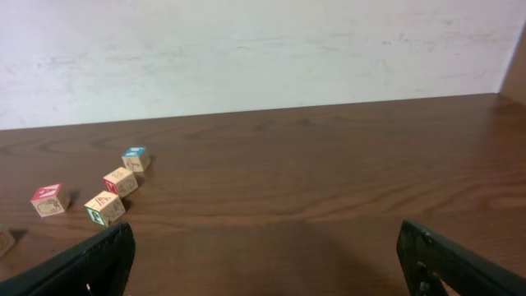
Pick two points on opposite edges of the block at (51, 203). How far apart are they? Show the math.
Real size ≈ 4.1 cm
Opposite edges: (46, 186), (54, 214)
Apparent size = √((54 − 46)² + (214 − 186)²) = 29 px
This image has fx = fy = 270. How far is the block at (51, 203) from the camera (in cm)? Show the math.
Distance = focal length × real size ÷ apparent size = 270 × 4.1 ÷ 29 = 38.2 cm
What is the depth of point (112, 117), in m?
0.615
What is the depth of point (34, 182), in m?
0.426
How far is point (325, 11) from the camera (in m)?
0.512
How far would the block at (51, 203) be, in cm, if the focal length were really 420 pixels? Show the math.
Distance = focal length × real size ÷ apparent size = 420 × 4.1 ÷ 29 = 59.4 cm
